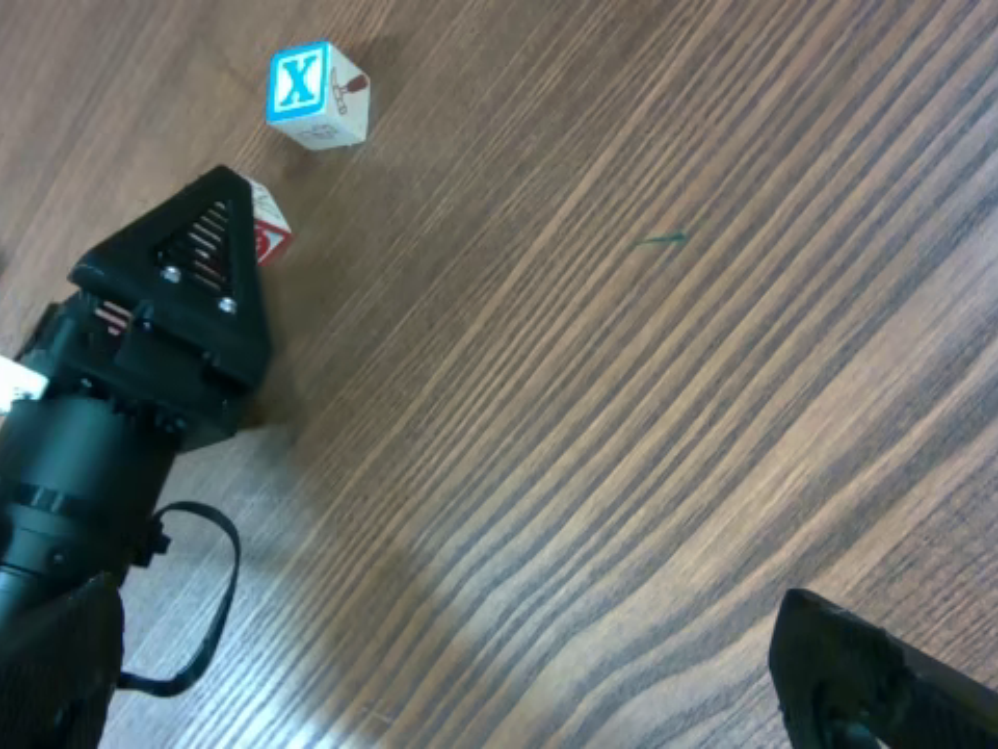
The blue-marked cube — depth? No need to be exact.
10 inches
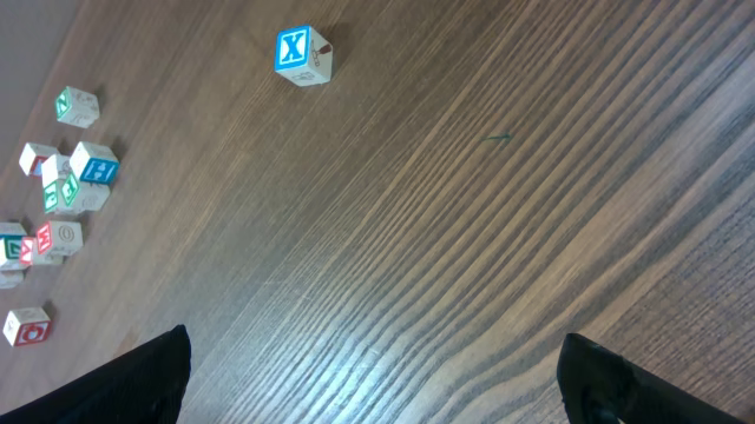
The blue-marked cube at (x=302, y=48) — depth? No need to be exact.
10 inches
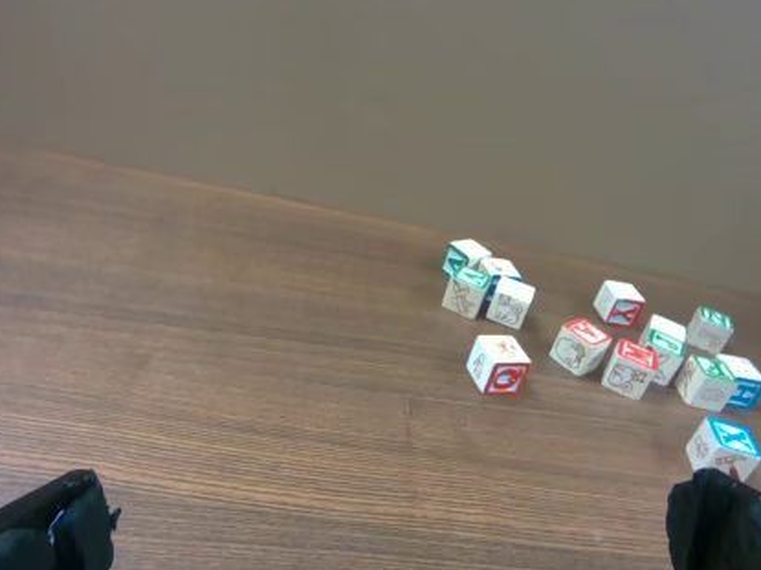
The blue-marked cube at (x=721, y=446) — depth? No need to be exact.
15 inches
